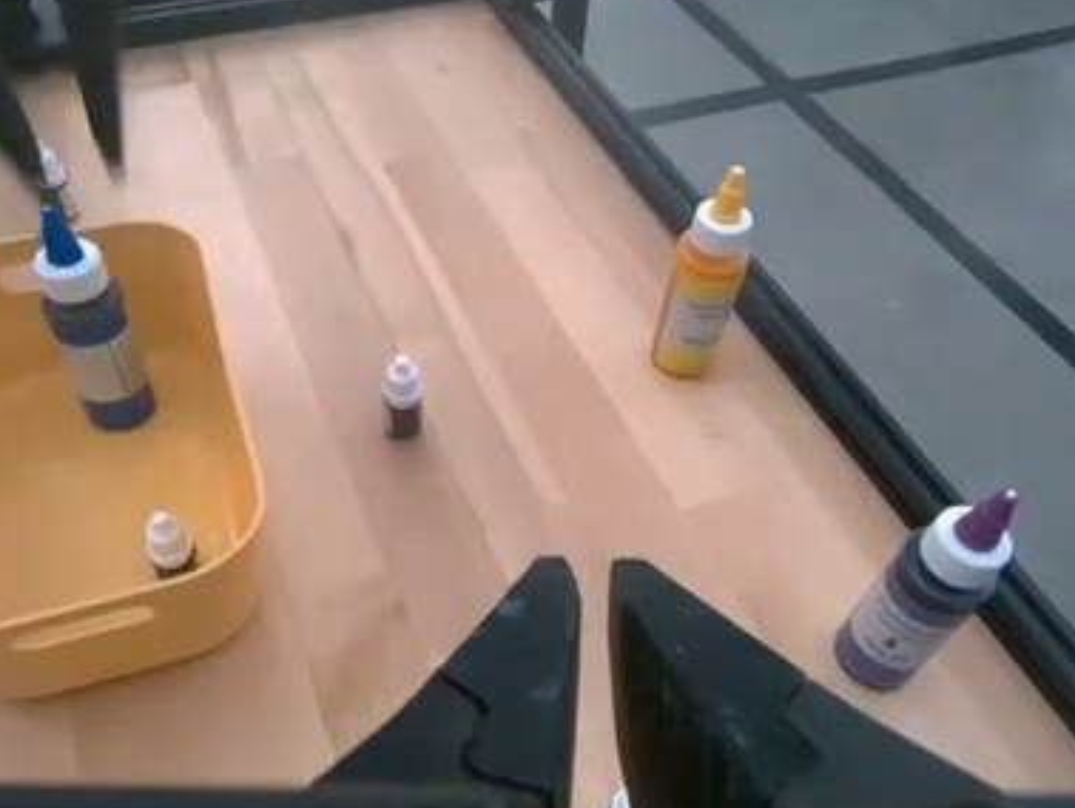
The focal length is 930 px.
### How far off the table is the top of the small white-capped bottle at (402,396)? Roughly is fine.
Its top is 4 cm up.

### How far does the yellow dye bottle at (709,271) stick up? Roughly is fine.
It stands 11 cm high.

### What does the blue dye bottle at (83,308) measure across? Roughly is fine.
The blue dye bottle at (83,308): about 3 cm.

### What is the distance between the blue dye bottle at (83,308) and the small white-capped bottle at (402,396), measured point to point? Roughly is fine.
About 14 cm, straight-line.

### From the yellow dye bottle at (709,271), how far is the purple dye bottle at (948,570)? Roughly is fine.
Around 19 cm, point to point.

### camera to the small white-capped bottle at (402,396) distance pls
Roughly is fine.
I'd estimate 44 cm.

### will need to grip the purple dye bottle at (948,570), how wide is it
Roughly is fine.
3 cm

